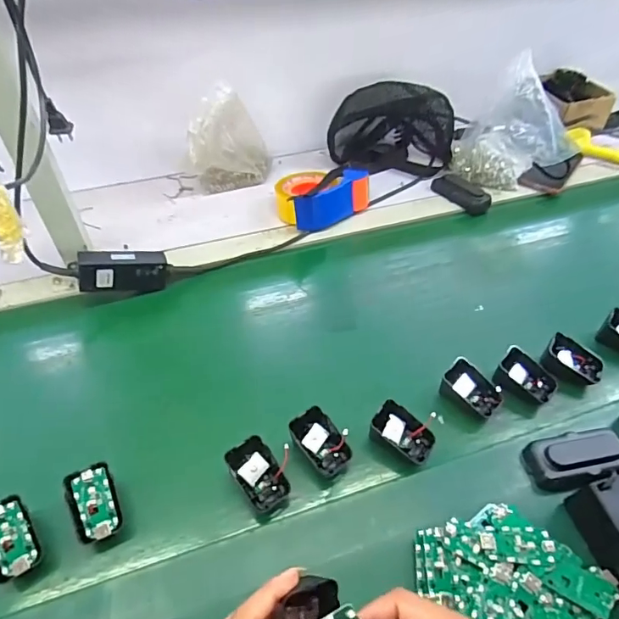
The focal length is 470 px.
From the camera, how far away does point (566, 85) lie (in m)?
1.03

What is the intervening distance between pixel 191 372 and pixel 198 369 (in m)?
0.01

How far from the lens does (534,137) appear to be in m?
0.78

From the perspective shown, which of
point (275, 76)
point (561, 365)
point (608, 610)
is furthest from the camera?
point (275, 76)

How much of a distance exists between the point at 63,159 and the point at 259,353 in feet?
1.62

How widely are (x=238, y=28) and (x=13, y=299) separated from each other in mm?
664

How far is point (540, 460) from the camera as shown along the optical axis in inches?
19.45

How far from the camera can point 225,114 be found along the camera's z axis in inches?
31.95

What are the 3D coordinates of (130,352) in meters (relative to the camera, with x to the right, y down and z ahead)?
(-0.261, 0.062, 0.685)

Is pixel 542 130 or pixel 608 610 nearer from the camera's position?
pixel 608 610

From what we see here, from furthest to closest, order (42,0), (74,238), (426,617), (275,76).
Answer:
(275,76), (42,0), (74,238), (426,617)

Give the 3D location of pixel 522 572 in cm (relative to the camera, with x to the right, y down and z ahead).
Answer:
(19.3, 23.8, 42.5)

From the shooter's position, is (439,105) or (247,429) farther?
(439,105)

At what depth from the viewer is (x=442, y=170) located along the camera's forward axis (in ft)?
3.03

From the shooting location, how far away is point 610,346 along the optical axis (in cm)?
61.1

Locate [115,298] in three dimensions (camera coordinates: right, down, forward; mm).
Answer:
(-293, -16, 712)

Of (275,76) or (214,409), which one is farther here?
(275,76)

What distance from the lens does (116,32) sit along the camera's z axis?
31.78 inches

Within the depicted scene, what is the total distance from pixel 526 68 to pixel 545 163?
155 millimetres

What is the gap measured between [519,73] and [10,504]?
0.91 metres

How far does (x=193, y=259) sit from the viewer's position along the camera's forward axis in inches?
28.21

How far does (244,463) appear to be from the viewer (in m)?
0.48

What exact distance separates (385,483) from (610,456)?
241mm
